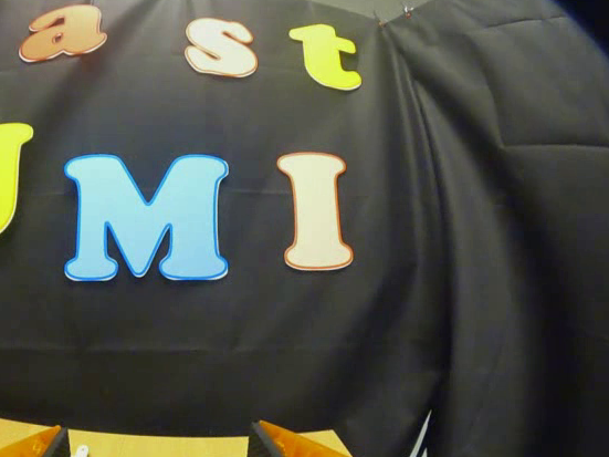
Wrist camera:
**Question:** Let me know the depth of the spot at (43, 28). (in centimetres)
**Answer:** 63.1 centimeters

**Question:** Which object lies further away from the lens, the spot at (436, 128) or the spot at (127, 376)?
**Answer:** the spot at (436, 128)

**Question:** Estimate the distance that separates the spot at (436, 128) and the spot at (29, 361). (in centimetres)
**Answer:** 121.9 centimeters

